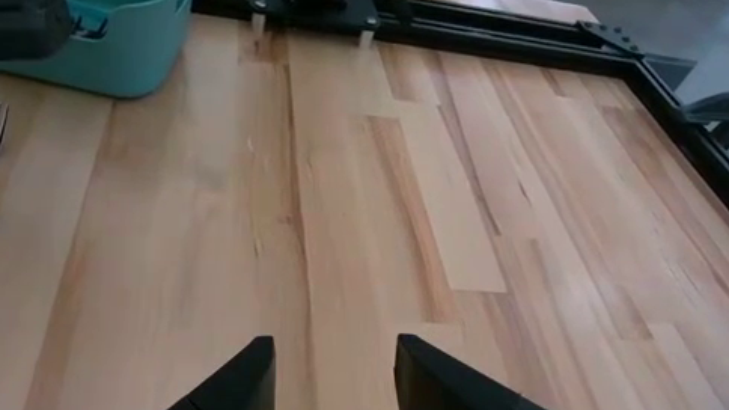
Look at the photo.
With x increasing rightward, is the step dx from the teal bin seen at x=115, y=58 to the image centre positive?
yes
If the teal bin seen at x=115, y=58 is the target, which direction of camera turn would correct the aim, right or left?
left
